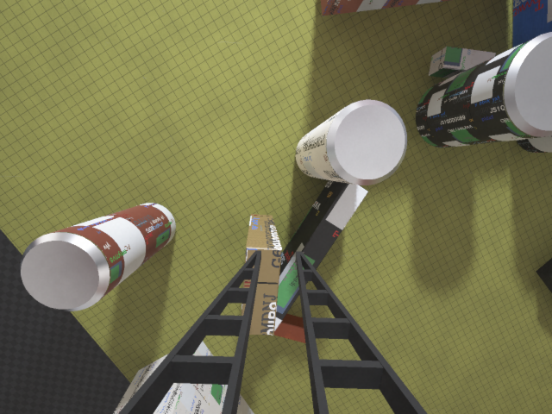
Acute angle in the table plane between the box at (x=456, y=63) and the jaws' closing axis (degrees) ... 4
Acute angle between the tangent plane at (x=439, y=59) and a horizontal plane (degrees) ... 90
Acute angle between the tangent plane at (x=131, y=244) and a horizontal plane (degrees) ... 90
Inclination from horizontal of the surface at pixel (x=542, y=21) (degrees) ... 90
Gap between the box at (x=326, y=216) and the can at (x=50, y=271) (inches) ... 4.7
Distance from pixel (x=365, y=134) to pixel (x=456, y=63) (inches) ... 7.9
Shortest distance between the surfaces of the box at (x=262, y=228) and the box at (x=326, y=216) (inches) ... 0.2
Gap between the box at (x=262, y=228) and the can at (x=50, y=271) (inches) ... 3.3
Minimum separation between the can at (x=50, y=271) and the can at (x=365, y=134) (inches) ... 6.1
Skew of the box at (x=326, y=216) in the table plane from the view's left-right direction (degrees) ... 58
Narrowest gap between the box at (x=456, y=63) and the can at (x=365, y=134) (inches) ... 5.0
